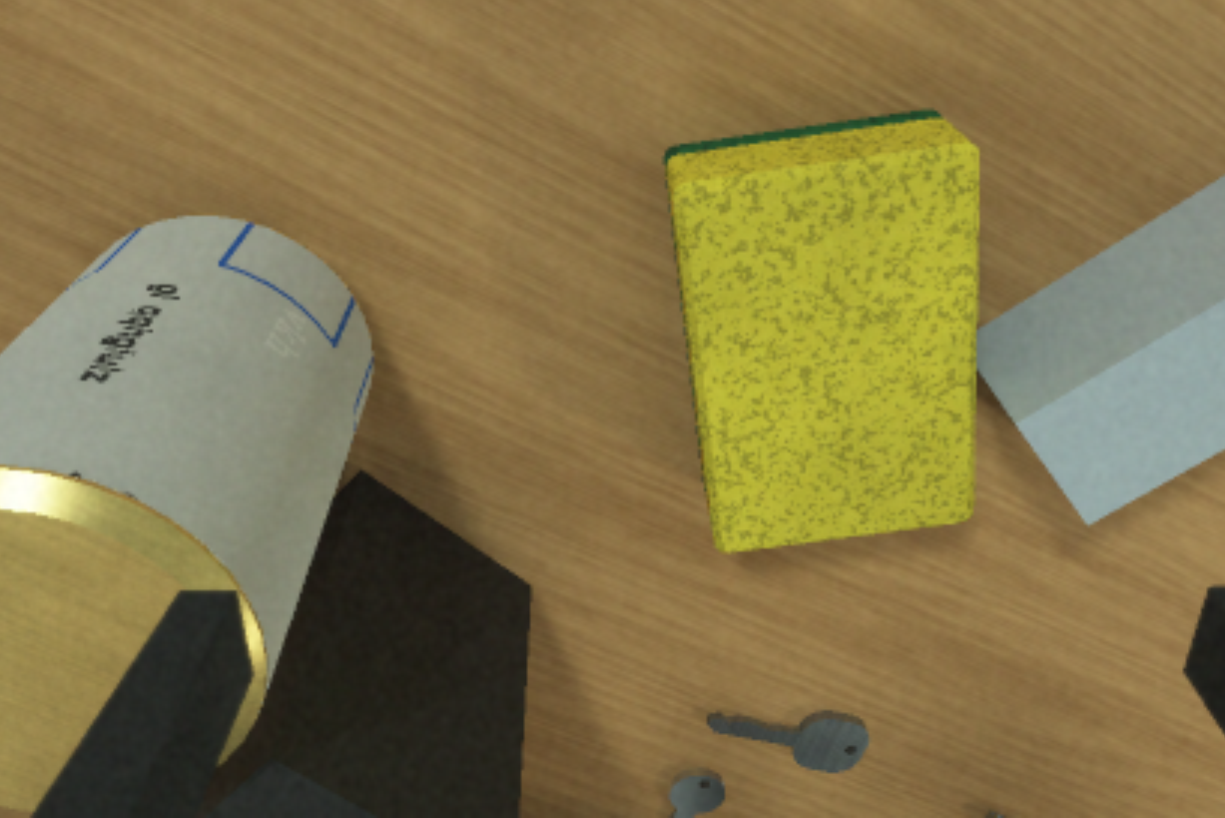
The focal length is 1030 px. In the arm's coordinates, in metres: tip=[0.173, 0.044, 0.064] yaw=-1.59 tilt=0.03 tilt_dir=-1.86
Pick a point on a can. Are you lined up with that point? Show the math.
Can: at (91, 504)
Going straight down, the gripper lands at: (632, 126)
Error right in the image ≈ -0.087 m
Error up in the image ≈ -0.025 m
Image right, in the arm's axes = (cos(yaw), sin(yaw)) = (cos(-1.59), sin(-1.59)) = (-0.019, -1.000)
Image up, in the arm's axes = (-sin(yaw), cos(yaw)) = (1.000, -0.019)
Move = error right · image right + error up · image up = -0.087 · (-0.019, -1.000) + (-0.025) · (1.000, -0.019) = (-0.023, 0.087) m
Goal = tip + move = (0.173, 0.044) + (-0.023, 0.087) = (0.150, 0.131) m
Distance to move = √((-0.023)² + 0.087²) = 0.090 m
Lined up (within 0.02 m)? 0.090 ≥ 0.02, so no
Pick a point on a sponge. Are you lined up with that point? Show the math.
Sponge: at (831, 325)
Going straight down, the gripper lands at: (632, 126)
Error right in the image ≈ 0.045 m
Error up in the image ≈ -0.038 m
Image right, in the arm's axes = (cos(yaw), sin(yaw)) = (cos(-1.59), sin(-1.59)) = (-0.019, -1.000)
Image up, in the arm's axes = (-sin(yaw), cos(yaw)) = (1.000, -0.019)
Move = error right · image right + error up · image up = 0.045 · (-0.019, -1.000) + (-0.038) · (1.000, -0.019) = (-0.039, -0.044) m
Goal = tip + move = (0.173, 0.044) + (-0.039, -0.044) = (0.134, 0.000) m
Distance to move = √((-0.039)² + (-0.044)²) = 0.059 m
Lined up (within 0.02 m)? 0.059 ≥ 0.02, so no
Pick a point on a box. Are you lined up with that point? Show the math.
Box: at (390, 678)
Going straight down, the gripper lands at: (632, 126)
Error right in the image ≈ -0.057 m
Error up in the image ≈ -0.111 m
Image right, in the arm's axes = (cos(yaw), sin(yaw)) = (cos(-1.59), sin(-1.59)) = (-0.019, -1.000)
Image up, in the arm's axes = (-sin(yaw), cos(yaw)) = (1.000, -0.019)
Move = error right · image right + error up · image up = -0.057 · (-0.019, -1.000) + (-0.111) · (1.000, -0.019) = (-0.110, 0.059) m
Goal = tip + move = (0.173, 0.044) + (-0.110, 0.059) = (0.063, 0.103) m
Distance to move = √((-0.110)² + 0.059²) = 0.125 m
Lined up (within 0.02 m)? 0.125 ≥ 0.02, so no
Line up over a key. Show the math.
Key: at (807, 741)
Going straight down, the gripper lands at: (632, 126)
Error right in the image ≈ 0.057 m
Error up in the image ≈ -0.202 m
Image right, in the arm's axes = (cos(yaw), sin(yaw)) = (cos(-1.59), sin(-1.59)) = (-0.019, -1.000)
Image up, in the arm's axes = (-sin(yaw), cos(yaw)) = (1.000, -0.019)
Move = error right · image right + error up · image up = 0.057 · (-0.019, -1.000) + (-0.202) · (1.000, -0.019) = (-0.203, -0.053) m
Goal = tip + move = (0.173, 0.044) + (-0.203, -0.053) = (-0.030, -0.009) m
Distance to move = √((-0.203)² + (-0.053)²) = 0.210 m
Lined up before the move (within 0.02 m)? 0.210 ≥ 0.02, so no
